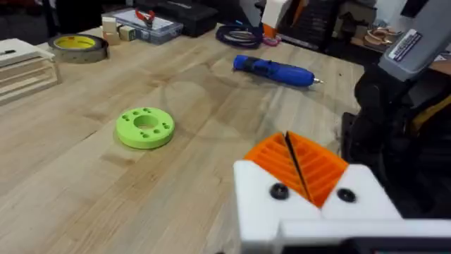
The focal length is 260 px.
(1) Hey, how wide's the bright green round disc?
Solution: 8.5 cm
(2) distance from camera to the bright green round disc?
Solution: 42.2 cm
